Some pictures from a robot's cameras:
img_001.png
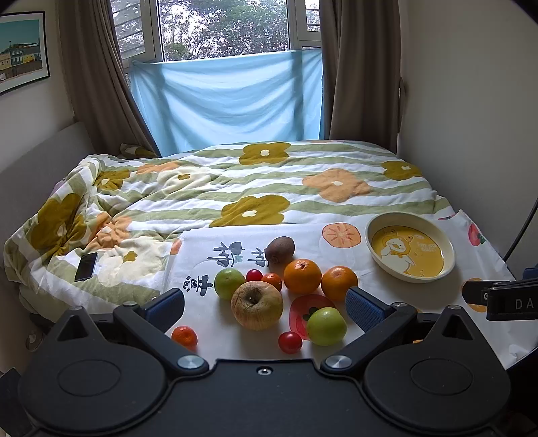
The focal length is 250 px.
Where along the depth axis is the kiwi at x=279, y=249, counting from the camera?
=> about 0.439 m
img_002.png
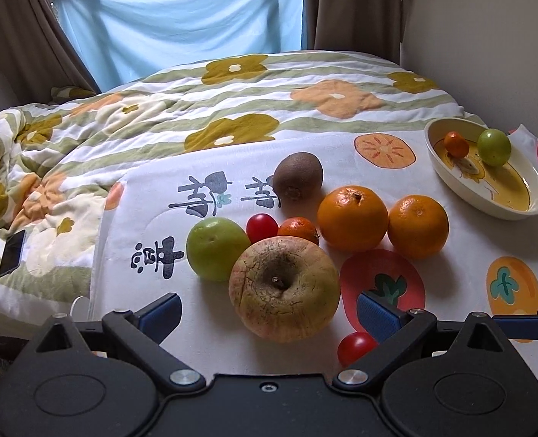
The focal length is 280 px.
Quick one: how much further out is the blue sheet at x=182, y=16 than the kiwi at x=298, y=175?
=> about 0.879 m
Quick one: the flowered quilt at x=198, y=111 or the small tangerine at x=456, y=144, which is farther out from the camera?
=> the flowered quilt
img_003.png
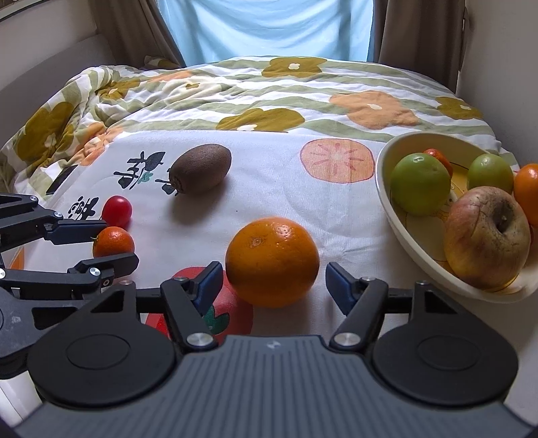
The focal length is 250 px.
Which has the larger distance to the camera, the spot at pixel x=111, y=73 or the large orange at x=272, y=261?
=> the spot at pixel x=111, y=73
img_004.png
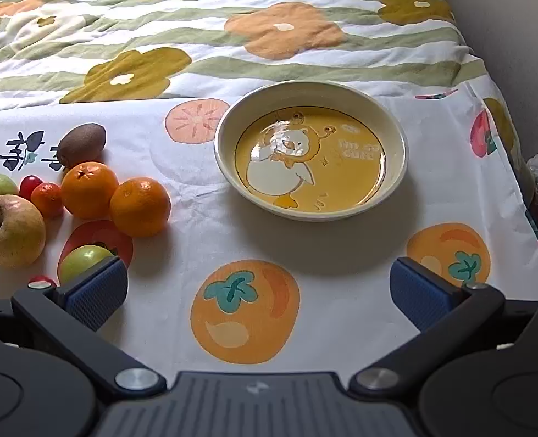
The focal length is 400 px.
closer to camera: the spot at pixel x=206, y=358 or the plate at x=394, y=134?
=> the spot at pixel x=206, y=358
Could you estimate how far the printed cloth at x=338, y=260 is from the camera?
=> about 0.366 m
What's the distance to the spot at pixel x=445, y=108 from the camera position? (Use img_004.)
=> about 0.483 m
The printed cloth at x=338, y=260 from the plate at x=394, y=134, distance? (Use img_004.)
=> about 0.155 m
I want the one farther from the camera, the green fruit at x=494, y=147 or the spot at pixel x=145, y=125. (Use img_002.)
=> the spot at pixel x=145, y=125
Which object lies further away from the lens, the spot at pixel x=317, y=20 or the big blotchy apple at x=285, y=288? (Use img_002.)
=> the spot at pixel x=317, y=20
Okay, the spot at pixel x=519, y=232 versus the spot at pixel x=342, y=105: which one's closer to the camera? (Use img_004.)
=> the spot at pixel x=519, y=232
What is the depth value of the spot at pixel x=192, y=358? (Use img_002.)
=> about 0.187 m
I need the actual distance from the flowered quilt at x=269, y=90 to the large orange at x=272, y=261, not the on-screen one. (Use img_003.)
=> about 0.827 m
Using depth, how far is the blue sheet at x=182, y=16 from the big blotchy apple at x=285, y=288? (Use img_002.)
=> about 1.533 m
